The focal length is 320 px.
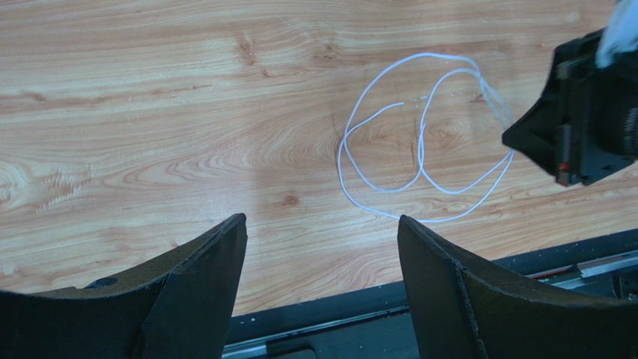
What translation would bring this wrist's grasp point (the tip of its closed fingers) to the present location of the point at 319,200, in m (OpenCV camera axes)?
(-0.004, 0.002, 0.217)

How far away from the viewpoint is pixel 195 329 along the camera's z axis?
9.0 centimetres

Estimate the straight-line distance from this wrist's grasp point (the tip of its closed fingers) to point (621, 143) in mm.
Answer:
198

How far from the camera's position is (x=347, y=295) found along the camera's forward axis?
0.375 m

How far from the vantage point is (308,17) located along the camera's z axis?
0.361m

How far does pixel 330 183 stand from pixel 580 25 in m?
0.395

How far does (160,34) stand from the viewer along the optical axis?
33.5cm

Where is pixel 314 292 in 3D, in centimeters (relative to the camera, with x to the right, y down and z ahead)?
(-1.2, 12.6, 36.6)

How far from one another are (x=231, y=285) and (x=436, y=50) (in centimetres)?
37.3

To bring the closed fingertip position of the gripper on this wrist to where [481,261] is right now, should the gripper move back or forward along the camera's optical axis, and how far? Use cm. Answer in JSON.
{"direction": "back", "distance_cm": 5.7}

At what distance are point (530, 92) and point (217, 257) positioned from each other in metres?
0.450

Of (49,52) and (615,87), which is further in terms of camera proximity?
(49,52)

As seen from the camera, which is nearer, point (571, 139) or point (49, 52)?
point (571, 139)

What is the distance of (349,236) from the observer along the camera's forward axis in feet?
1.222

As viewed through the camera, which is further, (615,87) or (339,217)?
(339,217)

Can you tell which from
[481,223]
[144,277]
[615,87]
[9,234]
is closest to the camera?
[144,277]

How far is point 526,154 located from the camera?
294 millimetres

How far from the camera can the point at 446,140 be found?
1.285 feet

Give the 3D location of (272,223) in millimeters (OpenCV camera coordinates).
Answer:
(-58, 45, 357)

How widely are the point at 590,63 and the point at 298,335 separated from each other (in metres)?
0.360

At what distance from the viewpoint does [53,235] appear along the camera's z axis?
321 mm

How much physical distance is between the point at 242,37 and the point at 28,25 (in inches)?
8.09

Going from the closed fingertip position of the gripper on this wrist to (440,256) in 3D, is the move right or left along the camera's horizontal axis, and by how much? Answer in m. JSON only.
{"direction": "right", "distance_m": 0.035}

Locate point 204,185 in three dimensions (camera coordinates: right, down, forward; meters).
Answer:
(-0.129, 0.004, 0.345)

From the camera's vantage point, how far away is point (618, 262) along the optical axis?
1.432 ft

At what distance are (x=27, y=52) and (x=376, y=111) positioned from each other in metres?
0.361

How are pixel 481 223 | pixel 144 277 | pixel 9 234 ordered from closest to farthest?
pixel 144 277 < pixel 9 234 < pixel 481 223
